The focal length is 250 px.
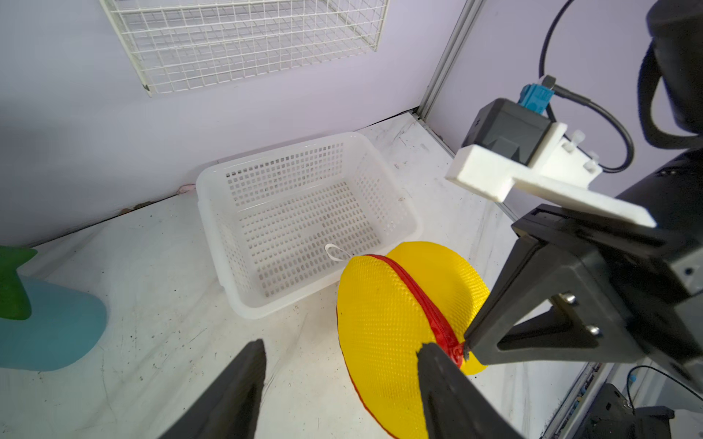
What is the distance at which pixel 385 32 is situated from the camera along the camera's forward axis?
20.63 inches

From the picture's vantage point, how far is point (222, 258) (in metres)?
0.367

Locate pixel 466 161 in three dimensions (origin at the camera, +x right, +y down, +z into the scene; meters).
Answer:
(0.065, -0.028, 0.133)

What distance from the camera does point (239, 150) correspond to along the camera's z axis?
1.722 feet

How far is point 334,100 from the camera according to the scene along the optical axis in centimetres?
58.0

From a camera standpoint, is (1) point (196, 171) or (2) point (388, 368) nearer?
(2) point (388, 368)

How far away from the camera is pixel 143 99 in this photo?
1.182 feet

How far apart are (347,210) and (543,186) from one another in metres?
0.454

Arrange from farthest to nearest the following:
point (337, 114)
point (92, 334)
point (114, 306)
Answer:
point (337, 114), point (114, 306), point (92, 334)

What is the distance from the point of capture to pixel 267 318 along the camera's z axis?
0.435 m

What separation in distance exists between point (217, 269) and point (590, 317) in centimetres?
38.9

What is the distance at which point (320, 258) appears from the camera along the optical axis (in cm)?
50.0

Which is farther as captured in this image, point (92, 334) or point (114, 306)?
point (114, 306)

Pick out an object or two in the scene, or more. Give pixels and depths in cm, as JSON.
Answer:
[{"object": "basket", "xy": [304, 212], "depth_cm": 54.5}]

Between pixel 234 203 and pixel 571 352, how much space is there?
0.510 m

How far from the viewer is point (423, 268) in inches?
9.05

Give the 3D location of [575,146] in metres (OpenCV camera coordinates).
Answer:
(0.122, -0.035, 0.131)

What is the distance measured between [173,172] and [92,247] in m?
0.181
